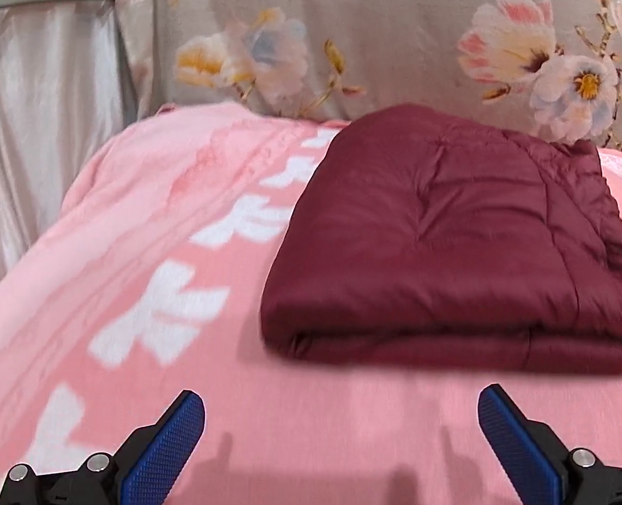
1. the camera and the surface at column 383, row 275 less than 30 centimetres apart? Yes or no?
yes
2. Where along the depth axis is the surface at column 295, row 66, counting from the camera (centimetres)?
57.8 centimetres
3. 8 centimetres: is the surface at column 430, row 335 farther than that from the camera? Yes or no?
yes
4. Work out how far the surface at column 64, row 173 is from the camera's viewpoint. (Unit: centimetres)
47.8 centimetres
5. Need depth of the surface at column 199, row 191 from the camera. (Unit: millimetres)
453 millimetres
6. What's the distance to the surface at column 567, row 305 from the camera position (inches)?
4.9 inches
